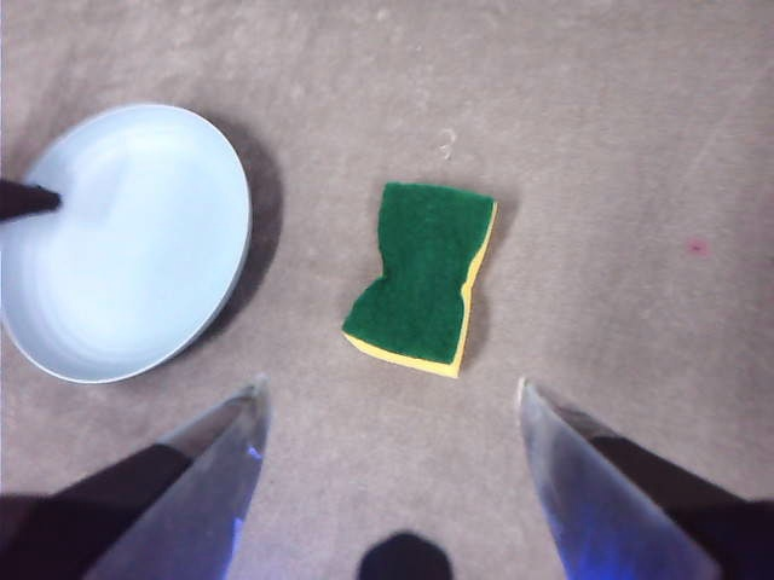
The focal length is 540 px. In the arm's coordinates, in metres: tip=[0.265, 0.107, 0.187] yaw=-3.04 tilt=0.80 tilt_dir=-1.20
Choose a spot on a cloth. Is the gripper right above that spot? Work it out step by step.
Cloth: at (425, 277)
Going straight down, the gripper lands at: (481, 458)
Gap right in the image ≈ -0.022 m
Gap up in the image ≈ 0.093 m
Image right, in the arm's axes = (cos(yaw), sin(yaw)) = (cos(-3.04), sin(-3.04)) = (-0.995, -0.101)
Image up, in the arm's axes = (-sin(yaw), cos(yaw)) = (0.101, -0.995)
Move = gap right · image right + gap up · image up = -0.022 · (-0.995, -0.101) + 0.093 · (0.101, -0.995) = (0.031, -0.090) m
Goal = tip + move = (0.265, 0.107) + (0.031, -0.090) = (0.296, 0.017) m
Length of the move = √(0.031² + (-0.090)²) = 0.095 m
Lined up (within 0.02 m)? 0.095 ≥ 0.02, so no
